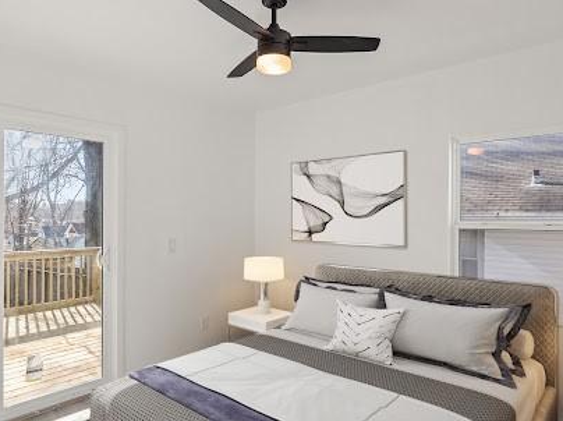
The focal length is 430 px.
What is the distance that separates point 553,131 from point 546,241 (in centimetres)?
72

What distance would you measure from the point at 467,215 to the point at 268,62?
2.00 meters

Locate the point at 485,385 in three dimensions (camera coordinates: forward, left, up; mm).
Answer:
(2284, -1067, -918)

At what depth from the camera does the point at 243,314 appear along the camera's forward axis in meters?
3.91

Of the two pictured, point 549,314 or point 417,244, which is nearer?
point 549,314

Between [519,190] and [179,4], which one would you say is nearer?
[179,4]

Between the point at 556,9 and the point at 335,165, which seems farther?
the point at 335,165

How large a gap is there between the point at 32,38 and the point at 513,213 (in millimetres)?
3377

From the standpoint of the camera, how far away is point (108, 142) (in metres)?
3.41

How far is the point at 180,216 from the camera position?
3.84 m

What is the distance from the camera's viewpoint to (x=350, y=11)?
2.35m

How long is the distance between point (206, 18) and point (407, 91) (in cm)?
178

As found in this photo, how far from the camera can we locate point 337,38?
2.01m

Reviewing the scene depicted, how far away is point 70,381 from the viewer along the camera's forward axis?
325 cm

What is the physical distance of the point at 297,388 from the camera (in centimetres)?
211

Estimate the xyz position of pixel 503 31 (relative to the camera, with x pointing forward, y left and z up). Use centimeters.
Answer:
(265, -134, 108)

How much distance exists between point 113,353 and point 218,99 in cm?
238

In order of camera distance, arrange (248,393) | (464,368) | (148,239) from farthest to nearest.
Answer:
(148,239)
(464,368)
(248,393)

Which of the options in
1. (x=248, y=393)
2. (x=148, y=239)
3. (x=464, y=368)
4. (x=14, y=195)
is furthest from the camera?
(x=148, y=239)

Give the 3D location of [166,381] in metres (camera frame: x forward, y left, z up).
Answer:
(2.20, 0.60, -0.89)

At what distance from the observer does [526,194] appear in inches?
118

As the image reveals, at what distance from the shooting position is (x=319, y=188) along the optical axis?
13.0ft

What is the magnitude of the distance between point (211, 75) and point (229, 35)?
0.77 metres
